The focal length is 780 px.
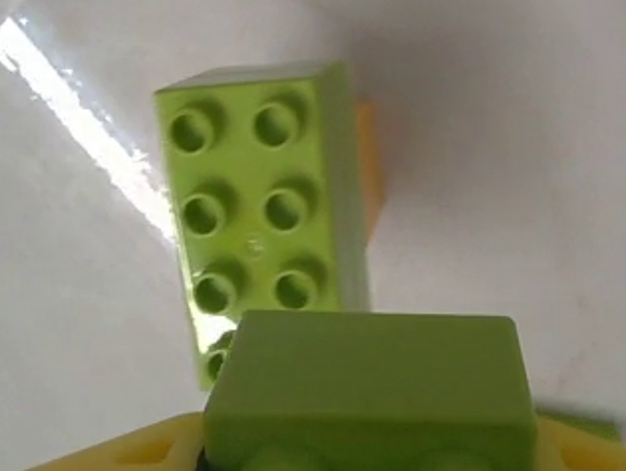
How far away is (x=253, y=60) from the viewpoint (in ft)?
0.72

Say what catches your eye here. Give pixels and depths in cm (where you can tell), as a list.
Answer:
- square green brick (370, 462): 7.8 cm
- long green brick (265, 217): 14.7 cm
- orange brick (364, 157)

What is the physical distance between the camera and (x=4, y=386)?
272 millimetres

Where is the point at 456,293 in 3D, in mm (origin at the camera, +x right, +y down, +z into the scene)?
(42, 17, 230)

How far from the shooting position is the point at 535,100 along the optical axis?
208 millimetres

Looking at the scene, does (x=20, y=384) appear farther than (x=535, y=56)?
Yes

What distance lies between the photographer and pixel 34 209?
9.76 inches

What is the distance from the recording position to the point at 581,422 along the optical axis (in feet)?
0.77

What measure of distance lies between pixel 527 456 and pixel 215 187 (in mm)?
88

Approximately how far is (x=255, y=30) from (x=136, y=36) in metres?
0.04

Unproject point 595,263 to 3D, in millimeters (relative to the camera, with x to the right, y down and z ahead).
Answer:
(80, 8, 219)

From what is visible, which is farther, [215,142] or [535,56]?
[535,56]

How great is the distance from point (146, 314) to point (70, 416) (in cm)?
4.9

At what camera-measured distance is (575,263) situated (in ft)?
0.72

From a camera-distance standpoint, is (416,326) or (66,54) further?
(66,54)

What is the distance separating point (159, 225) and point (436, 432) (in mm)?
176

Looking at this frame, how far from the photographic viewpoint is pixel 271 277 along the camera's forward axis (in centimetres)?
15.2

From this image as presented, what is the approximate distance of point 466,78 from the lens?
0.21 meters
